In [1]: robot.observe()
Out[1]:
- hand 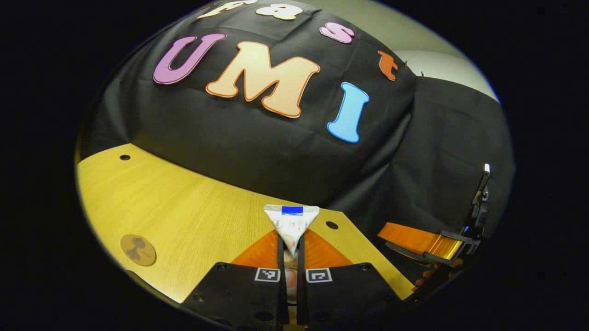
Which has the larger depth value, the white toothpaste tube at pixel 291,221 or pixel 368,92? pixel 368,92
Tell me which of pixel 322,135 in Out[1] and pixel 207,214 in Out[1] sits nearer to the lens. pixel 207,214 in Out[1]
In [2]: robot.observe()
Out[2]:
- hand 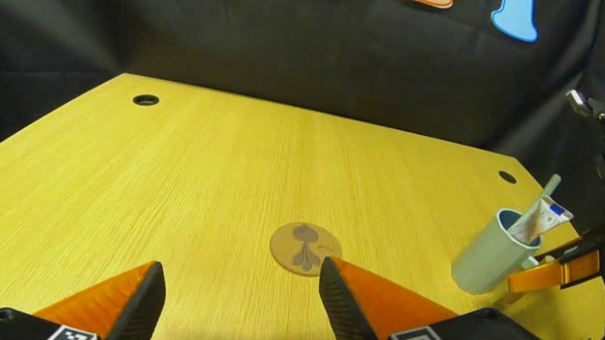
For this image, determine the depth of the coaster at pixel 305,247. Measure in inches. 13.4
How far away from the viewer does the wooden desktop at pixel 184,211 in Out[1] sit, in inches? 11.1
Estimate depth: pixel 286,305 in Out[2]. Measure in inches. 10.5
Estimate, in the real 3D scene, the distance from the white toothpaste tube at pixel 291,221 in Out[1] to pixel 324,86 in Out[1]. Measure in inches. 22.8
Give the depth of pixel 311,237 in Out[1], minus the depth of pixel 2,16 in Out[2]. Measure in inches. -11.6
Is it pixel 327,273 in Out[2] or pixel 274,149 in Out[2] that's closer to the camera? pixel 327,273 in Out[2]
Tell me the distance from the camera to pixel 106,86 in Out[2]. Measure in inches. 23.2
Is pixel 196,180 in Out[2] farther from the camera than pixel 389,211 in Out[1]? no
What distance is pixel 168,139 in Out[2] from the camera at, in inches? 18.3
